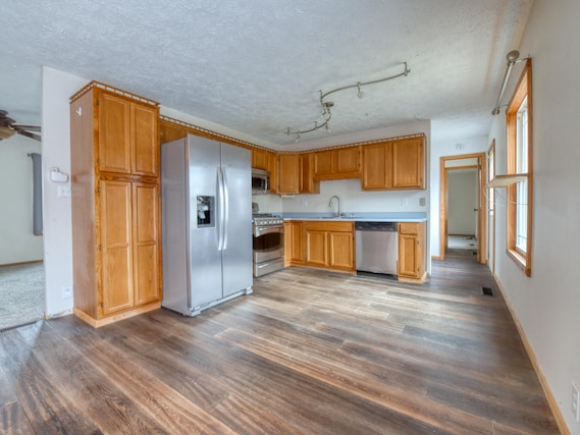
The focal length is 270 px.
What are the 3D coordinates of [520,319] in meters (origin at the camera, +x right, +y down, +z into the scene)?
(1.92, 0.86, 2.37)

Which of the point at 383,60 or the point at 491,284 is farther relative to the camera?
the point at 491,284

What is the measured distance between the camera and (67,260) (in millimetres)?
2594

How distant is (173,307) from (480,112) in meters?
4.72

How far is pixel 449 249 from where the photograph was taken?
6.78m

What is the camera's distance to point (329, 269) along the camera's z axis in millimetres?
4589

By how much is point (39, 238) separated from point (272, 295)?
5329mm

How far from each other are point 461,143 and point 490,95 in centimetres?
219

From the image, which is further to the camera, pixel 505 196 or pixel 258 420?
pixel 505 196

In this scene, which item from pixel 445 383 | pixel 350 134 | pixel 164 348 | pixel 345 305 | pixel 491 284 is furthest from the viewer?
pixel 350 134

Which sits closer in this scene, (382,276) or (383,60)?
(383,60)

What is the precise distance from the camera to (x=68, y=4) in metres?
1.65

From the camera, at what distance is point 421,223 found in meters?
3.89

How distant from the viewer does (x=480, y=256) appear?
5237 millimetres

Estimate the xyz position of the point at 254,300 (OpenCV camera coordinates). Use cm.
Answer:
(-43, 98, 317)

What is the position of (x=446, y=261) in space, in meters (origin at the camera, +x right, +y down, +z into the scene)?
(2.99, 0.84, 5.35)

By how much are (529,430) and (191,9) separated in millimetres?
3017

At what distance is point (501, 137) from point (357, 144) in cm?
186

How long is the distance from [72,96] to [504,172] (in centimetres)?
462

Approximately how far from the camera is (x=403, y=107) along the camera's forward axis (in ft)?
11.9

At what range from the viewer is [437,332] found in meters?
2.37

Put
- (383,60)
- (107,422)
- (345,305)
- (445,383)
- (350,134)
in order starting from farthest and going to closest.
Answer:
(350,134) > (345,305) > (383,60) > (445,383) > (107,422)

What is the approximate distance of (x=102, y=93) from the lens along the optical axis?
2.39 metres
